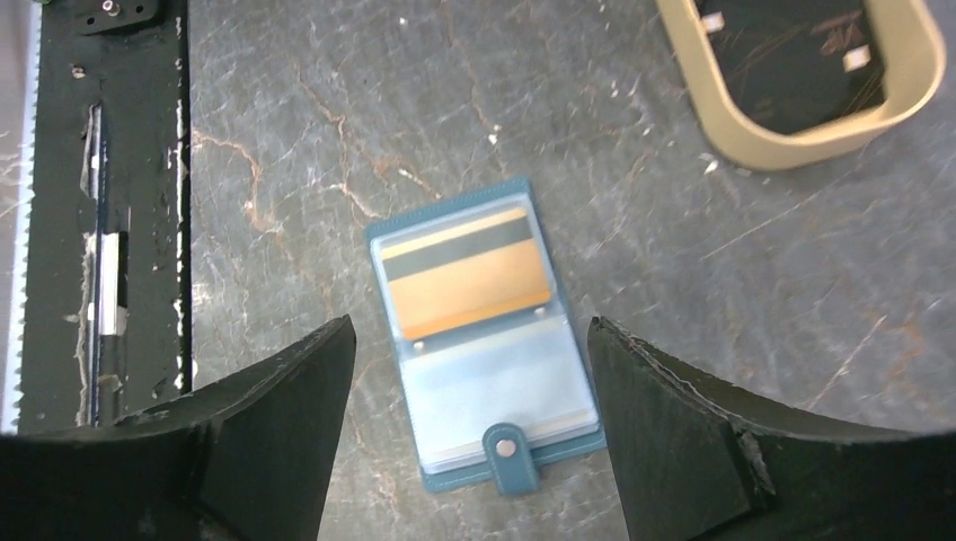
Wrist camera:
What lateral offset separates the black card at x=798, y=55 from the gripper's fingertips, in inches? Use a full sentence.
The horizontal offset in the image from the tool tip to the black card at x=798, y=55 is 7 in right.
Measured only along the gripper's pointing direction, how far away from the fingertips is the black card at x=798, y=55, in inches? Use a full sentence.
The axial distance from the jaws to the black card at x=798, y=55 is 7 in.
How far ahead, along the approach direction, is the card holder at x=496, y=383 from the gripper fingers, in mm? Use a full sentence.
Measured along the approach axis, the fingertips are short of the card holder at x=496, y=383 by 36 mm.
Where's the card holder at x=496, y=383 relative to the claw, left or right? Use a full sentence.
With the gripper as reference, the card holder at x=496, y=383 sits to the right.
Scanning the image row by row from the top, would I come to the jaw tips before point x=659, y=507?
Yes.
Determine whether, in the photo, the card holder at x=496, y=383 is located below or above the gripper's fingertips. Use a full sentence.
In the photo, the card holder at x=496, y=383 is below the gripper's fingertips.
